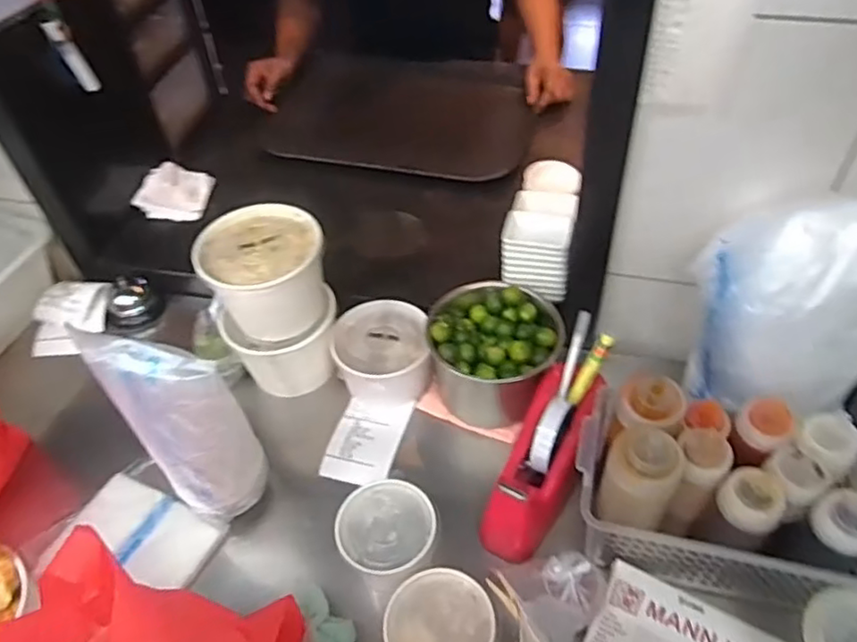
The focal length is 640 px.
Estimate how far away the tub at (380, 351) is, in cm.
80.6
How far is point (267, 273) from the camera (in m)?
0.696
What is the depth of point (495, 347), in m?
0.728
